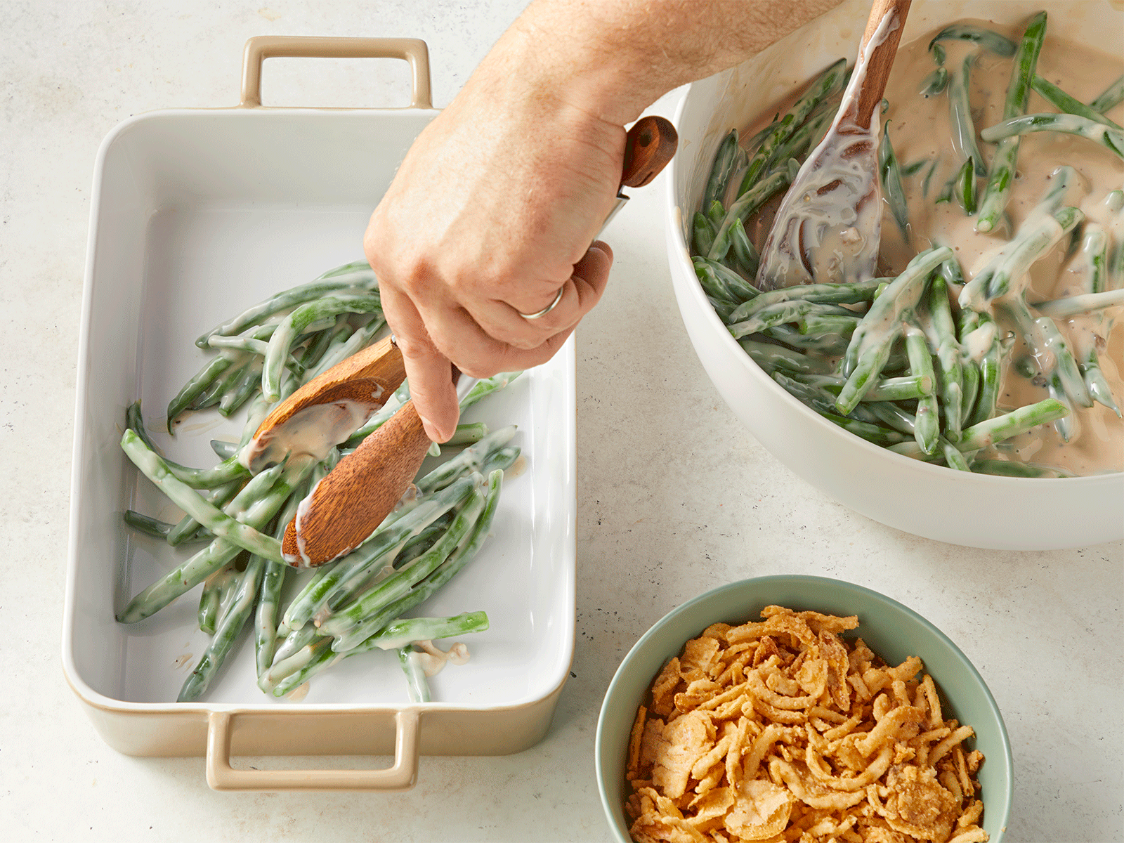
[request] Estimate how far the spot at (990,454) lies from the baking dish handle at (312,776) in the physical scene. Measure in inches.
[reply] 13.9 inches
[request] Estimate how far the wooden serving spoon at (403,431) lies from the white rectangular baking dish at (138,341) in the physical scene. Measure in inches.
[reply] 7.5 inches
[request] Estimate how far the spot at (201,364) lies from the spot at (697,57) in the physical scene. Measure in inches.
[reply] 14.5 inches
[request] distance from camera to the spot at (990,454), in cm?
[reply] 70.3 centimeters
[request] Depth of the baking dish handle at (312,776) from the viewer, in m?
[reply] 0.655 meters
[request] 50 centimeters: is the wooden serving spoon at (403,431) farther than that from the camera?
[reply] yes
